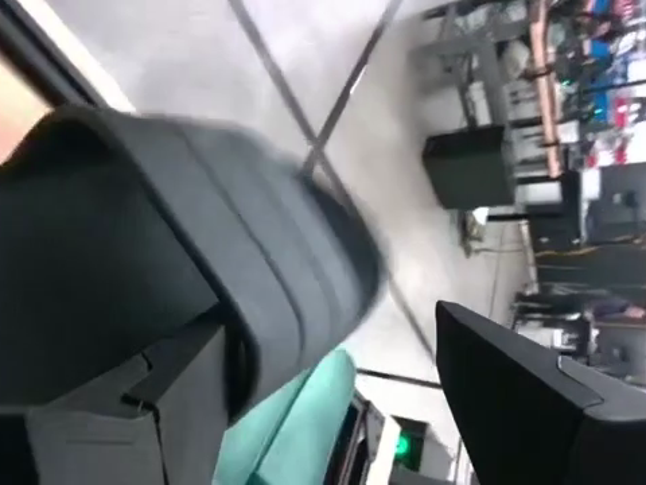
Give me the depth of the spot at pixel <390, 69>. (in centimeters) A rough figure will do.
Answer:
~291 cm
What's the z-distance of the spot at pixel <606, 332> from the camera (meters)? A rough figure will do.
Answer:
~4.95 m
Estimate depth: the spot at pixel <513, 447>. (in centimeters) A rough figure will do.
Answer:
~7 cm
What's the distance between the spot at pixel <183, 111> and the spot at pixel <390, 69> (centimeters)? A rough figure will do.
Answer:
~188 cm
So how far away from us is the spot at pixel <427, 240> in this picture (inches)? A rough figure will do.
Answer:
~136 in
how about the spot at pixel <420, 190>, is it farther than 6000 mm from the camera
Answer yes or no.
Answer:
no
